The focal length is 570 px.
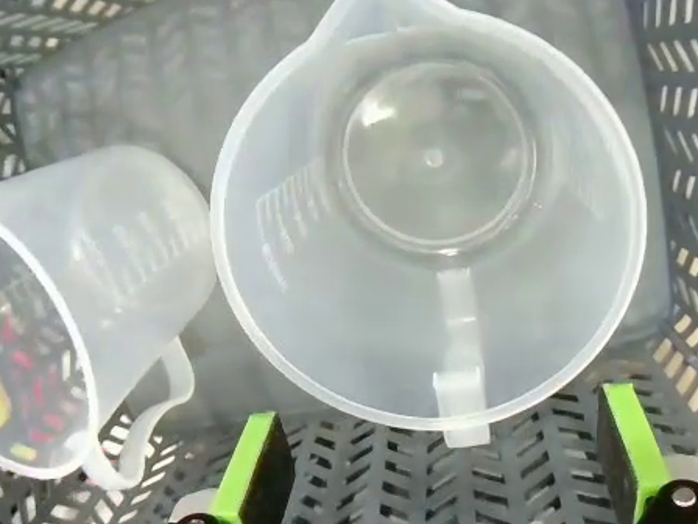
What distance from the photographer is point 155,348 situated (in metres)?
0.20

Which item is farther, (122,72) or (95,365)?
(122,72)

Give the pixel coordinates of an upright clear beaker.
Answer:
(432, 186)

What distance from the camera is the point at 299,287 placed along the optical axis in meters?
0.15

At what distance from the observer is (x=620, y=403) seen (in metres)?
0.12

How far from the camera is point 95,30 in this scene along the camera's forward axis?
0.730ft

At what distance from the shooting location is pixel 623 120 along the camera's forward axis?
0.20 metres

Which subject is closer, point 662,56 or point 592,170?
point 592,170

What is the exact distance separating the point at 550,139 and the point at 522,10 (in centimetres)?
5.3

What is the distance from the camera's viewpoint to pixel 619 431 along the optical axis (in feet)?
0.37

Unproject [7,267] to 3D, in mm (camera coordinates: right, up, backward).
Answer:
(-144, -3, -209)

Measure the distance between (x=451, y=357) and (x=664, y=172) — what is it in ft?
0.42

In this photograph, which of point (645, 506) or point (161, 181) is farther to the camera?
point (161, 181)

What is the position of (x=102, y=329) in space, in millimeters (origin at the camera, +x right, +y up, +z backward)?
(-70, -19, -148)

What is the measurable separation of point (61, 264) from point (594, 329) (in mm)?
135

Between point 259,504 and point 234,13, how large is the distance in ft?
0.61

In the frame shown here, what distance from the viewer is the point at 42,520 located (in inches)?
8.23

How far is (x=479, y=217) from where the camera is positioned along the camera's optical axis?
225mm
